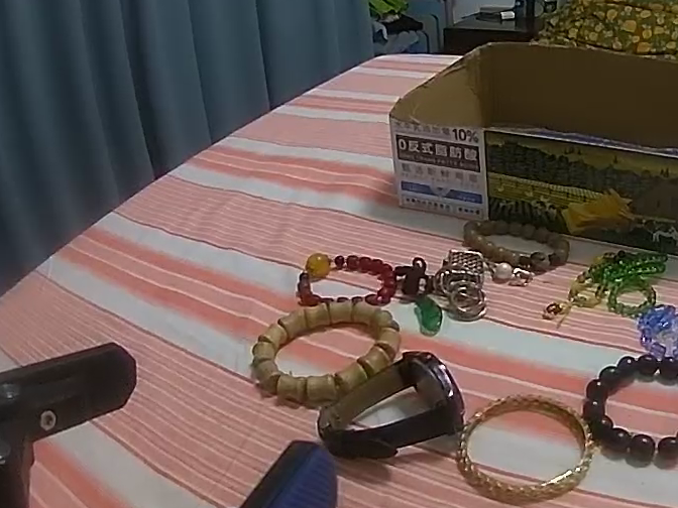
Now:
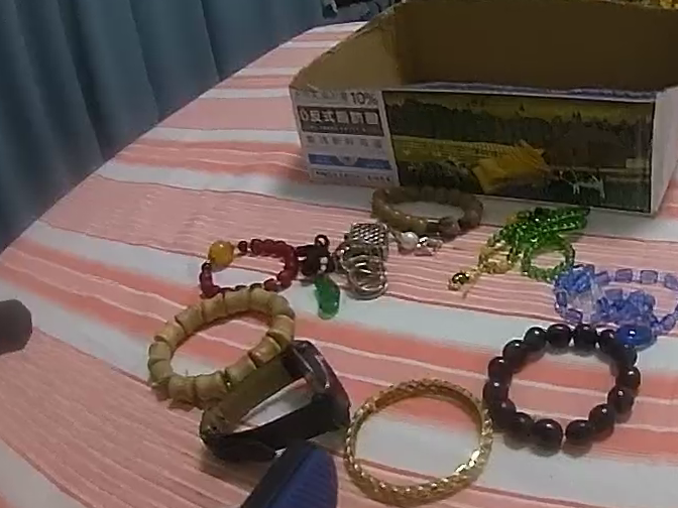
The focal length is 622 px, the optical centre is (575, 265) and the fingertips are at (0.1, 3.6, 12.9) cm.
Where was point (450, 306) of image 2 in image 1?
[545, 333]
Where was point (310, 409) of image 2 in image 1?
[428, 415]
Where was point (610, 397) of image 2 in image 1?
out of view
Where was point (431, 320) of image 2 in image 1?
[528, 343]
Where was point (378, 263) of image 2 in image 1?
[477, 289]
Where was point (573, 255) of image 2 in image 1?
[654, 296]
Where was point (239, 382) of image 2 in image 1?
[352, 386]
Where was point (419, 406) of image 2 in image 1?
[523, 419]
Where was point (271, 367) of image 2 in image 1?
[386, 375]
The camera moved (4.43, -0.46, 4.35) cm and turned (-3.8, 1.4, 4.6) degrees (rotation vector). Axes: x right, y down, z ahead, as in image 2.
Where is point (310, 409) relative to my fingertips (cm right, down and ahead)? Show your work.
In image 1: (428, 415)
Lens distortion: too large to triangulate
Depth by eye ≈ 24.5 cm
Right of the camera ≈ -11.4 cm
Down from the camera ≈ 6.2 cm
Offset = (right, down, depth) - fingertips = (-11.4, 6.2, 24.5) - (0.1, 3.6, 12.9) = (-11.5, 2.6, 11.6) cm
Would closing now pinch that exact spot? no
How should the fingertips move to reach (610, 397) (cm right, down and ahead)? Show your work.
In image 1: out of view, so can't triangulate
Depth by eye ≈ 27.7 cm
Right of the camera = (x - centre x) × depth / focal length = (610 - 575) × 27.7 / 622 = 1.6 cm
Down from the camera = (y - centre y) × depth / focal length = (397 - 265) × 27.7 / 622 = 5.9 cm
Offset = (right, down, depth) - fingertips = (1.6, 5.9, 27.7) - (0.1, 3.6, 12.9) = (1.5, 2.3, 14.8) cm
Would closing now pinch that exact spot? no
